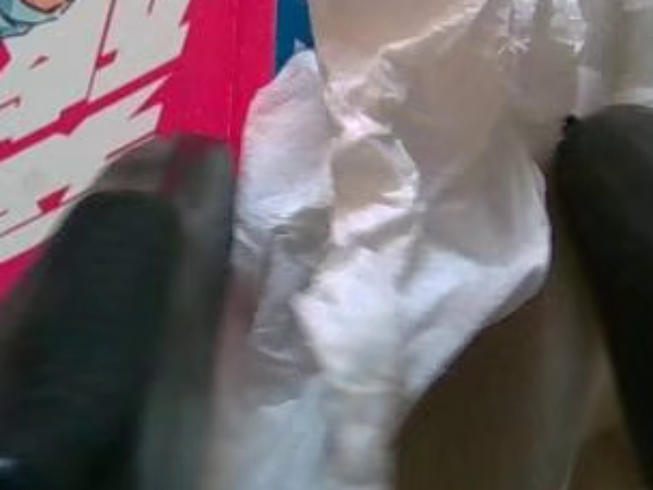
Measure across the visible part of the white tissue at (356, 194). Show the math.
True size ≈ 3.8 cm
Endpoints: (243, 177), (547, 224)
Apparent size = √((547 − 243)² + (224 − 177)²) = 308 px
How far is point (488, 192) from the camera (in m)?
0.097
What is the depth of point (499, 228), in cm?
9.6
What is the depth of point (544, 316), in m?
0.100
